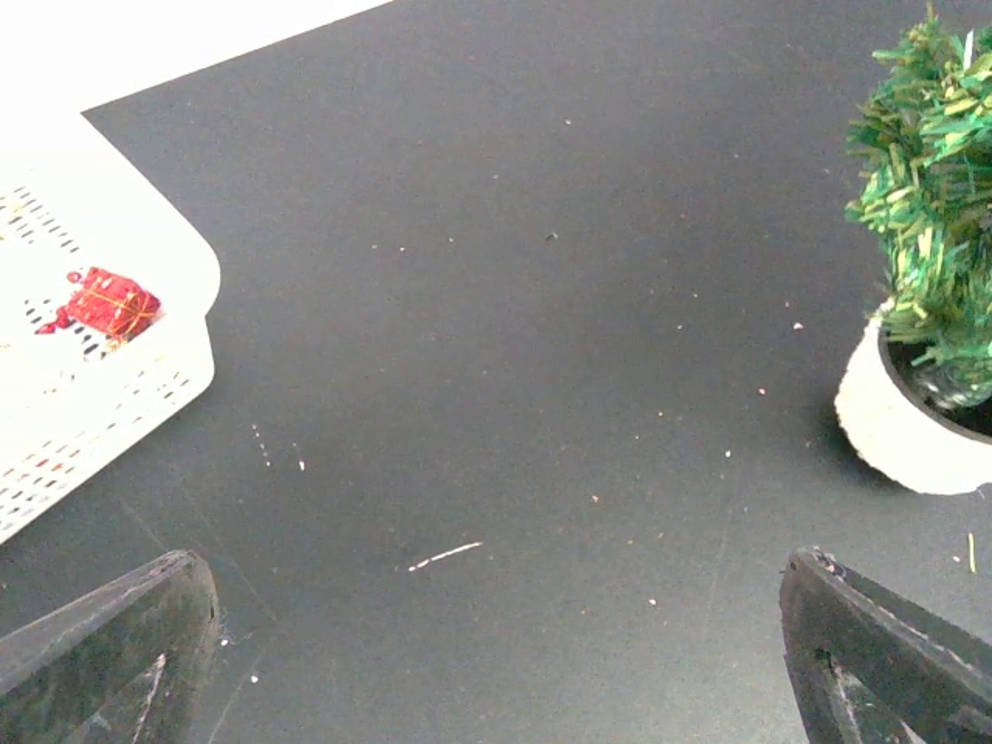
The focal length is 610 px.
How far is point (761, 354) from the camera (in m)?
0.396
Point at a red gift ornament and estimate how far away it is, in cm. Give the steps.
Position in the image: (106, 303)
Endpoints: (98, 331), (105, 269)
Size in the image = sqrt((105 - 98)^2 + (331 - 269)^2) = 62 px
Physical size: about 3.9 cm
Distance = focal length * physical size / size in the image = 610 * 3.9 / 62 = 38.4 cm
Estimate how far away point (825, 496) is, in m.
0.351
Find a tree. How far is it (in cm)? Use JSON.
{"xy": [930, 233], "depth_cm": 22.7}
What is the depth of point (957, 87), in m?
0.200
